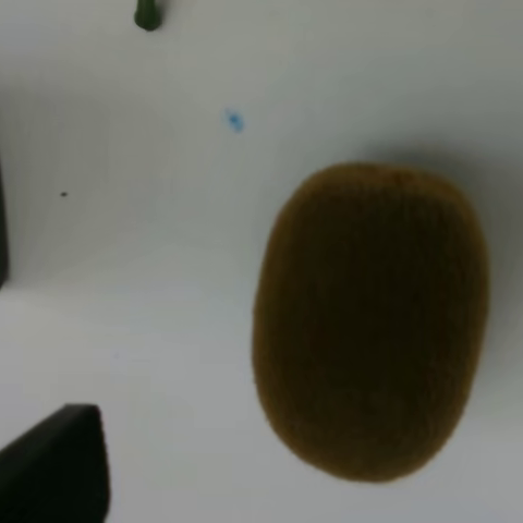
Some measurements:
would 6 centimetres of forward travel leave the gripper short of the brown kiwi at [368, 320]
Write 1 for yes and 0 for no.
0
